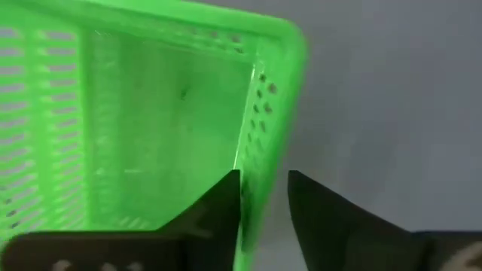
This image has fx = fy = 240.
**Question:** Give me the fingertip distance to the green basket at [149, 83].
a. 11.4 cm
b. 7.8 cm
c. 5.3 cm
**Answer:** b. 7.8 cm

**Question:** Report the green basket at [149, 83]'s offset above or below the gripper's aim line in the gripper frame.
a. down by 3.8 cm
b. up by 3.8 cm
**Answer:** b. up by 3.8 cm

